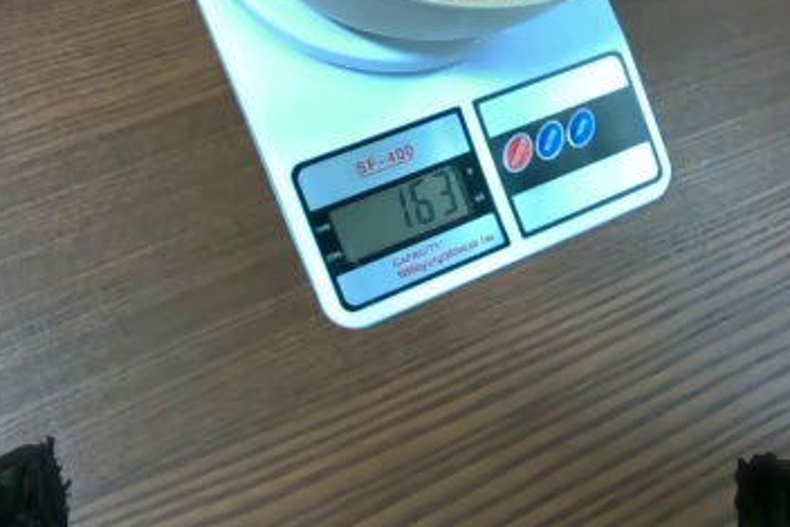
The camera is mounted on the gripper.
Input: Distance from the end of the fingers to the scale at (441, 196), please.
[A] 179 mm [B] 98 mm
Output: A
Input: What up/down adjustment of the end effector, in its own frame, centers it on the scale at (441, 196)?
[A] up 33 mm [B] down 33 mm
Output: B
